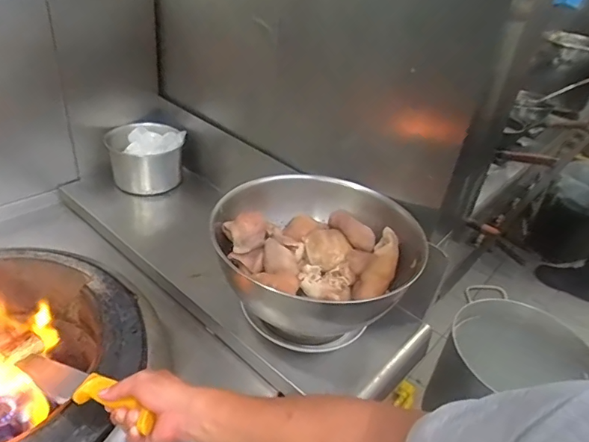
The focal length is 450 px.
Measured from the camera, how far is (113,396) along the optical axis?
552mm

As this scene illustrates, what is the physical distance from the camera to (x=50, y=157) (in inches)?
46.86

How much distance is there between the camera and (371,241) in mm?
885

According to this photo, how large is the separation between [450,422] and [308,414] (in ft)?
0.541

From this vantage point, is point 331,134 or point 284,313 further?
point 331,134

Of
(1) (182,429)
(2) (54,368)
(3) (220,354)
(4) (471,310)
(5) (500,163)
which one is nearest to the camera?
(1) (182,429)

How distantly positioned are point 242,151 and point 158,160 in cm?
23.5

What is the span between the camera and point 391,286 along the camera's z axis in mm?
802

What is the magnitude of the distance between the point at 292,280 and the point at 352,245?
17.2 cm

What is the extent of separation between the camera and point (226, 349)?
875 mm

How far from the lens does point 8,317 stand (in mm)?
760

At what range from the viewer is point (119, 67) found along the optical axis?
1.209 meters

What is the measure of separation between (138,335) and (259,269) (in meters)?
0.235

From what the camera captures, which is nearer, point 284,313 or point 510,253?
point 284,313

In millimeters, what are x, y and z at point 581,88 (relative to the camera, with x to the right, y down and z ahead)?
(1074, -496, 1674)

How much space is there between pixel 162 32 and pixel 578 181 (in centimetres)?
183.3

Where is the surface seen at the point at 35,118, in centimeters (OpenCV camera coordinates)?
(-66.0, -26.2, 114.2)

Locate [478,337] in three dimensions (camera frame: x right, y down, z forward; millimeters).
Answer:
(465, 296, 1135)

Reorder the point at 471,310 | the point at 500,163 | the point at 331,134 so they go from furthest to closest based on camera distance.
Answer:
the point at 500,163 > the point at 471,310 > the point at 331,134

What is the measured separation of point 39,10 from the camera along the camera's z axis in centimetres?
99.7

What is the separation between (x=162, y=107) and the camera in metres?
1.298

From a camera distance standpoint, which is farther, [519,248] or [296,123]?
[519,248]

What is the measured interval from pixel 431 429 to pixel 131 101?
1.200 metres
